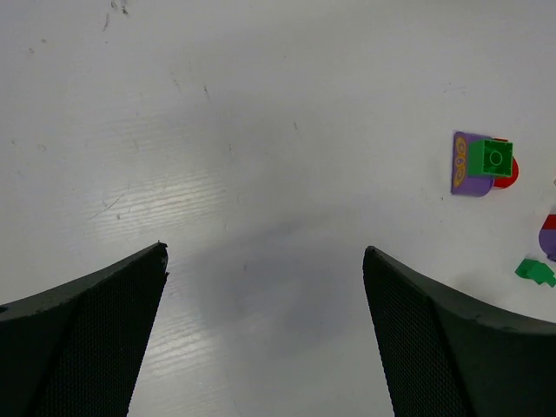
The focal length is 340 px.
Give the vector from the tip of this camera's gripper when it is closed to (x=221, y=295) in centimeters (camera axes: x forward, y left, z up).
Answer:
(14.9, 4.3, -5.7)

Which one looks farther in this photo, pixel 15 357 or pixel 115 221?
pixel 115 221

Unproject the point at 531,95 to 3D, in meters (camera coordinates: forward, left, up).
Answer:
(0.361, -0.273, 0.124)

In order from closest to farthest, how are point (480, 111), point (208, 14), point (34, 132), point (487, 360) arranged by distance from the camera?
point (487, 360), point (34, 132), point (208, 14), point (480, 111)

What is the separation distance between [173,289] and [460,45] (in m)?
0.373

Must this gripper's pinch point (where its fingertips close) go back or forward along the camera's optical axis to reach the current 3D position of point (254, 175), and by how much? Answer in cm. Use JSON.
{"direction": "forward", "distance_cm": 15.8}

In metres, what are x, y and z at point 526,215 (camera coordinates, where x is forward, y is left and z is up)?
(0.355, -0.264, -0.005)

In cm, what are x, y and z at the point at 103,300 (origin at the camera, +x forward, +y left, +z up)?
(9.6, 4.9, -2.6)

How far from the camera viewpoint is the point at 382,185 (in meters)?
0.328

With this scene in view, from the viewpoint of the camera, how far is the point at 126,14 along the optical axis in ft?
0.962

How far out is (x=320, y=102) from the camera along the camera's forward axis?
32.0 cm

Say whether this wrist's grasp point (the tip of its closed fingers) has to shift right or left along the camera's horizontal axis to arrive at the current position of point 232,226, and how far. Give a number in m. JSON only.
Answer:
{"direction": "left", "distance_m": 0.033}

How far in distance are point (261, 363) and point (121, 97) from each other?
10.36 inches

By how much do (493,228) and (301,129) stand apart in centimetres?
22.3

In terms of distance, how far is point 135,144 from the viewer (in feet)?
0.953

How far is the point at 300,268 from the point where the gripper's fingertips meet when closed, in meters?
0.168

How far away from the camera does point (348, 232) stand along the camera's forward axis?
320 mm

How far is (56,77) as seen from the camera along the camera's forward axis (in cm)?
28.2

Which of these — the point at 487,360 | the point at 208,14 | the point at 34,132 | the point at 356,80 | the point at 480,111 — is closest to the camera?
the point at 487,360

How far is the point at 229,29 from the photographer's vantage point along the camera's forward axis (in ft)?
1.011

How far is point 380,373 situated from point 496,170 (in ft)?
0.719

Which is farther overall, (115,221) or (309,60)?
(309,60)

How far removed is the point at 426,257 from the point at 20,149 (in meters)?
0.374

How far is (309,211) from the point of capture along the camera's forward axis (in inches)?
12.39

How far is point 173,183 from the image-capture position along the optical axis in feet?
0.967

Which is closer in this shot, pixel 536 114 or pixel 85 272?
pixel 85 272

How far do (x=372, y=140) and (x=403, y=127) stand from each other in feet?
0.119
